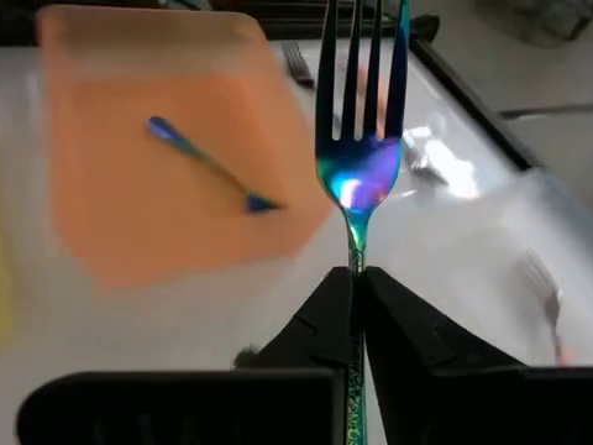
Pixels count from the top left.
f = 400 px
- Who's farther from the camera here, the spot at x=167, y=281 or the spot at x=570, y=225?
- The spot at x=570, y=225
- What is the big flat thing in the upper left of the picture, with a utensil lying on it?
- An orange tray or bin
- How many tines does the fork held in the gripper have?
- The fork in the gripper has four tines.
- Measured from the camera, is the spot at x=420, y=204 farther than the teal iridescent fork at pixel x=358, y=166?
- Yes
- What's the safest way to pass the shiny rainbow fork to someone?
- Handle first, tines pointed away from them
